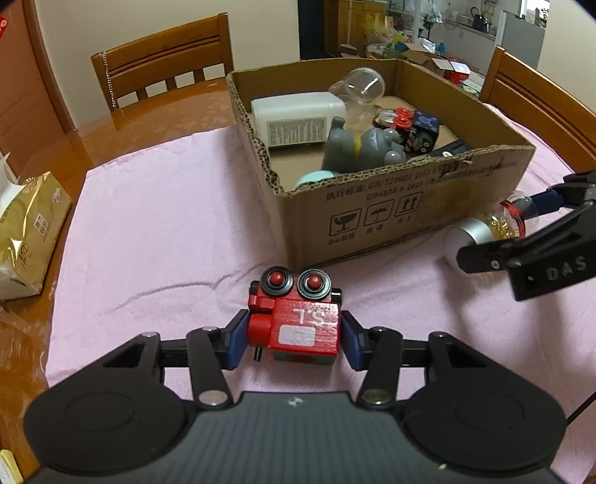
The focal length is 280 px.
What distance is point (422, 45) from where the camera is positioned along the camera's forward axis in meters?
2.458

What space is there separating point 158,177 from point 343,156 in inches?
7.57

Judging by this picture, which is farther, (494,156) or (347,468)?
(494,156)

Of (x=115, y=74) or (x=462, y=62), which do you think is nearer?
(x=115, y=74)

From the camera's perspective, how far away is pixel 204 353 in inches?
3.28

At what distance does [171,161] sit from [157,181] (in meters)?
0.035

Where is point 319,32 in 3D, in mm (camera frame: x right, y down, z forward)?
(333, -2926, 2870)

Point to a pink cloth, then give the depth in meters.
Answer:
(156, 223), 0.224 meters

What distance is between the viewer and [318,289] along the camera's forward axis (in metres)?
0.143

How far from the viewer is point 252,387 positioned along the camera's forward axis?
14.5 cm

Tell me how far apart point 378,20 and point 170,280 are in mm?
3957

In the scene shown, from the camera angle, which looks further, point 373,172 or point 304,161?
point 304,161

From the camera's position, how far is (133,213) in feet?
0.764

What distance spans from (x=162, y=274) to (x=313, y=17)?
12.982ft

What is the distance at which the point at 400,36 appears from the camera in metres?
2.588

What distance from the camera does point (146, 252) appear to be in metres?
0.205

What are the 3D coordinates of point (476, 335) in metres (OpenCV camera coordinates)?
(0.126, 0.059, 0.155)

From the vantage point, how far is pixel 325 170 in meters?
0.201
